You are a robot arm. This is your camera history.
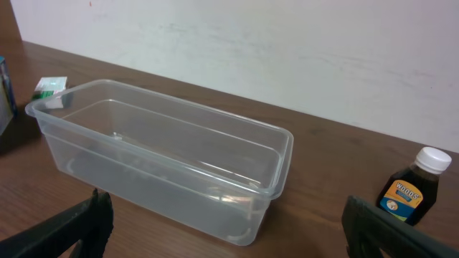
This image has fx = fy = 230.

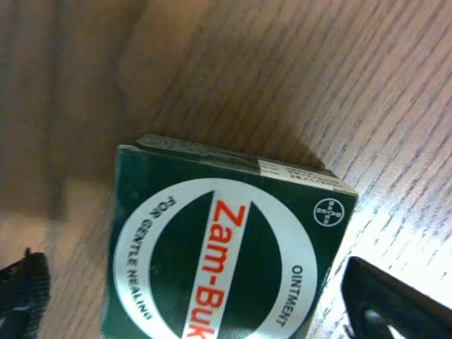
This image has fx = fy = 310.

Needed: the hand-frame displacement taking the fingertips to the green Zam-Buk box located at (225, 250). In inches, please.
Move the gripper 0.3 inches right, 0.7 inches up and 0.3 inches back.
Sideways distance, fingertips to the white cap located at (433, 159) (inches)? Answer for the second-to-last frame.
9.4 inches right or so.
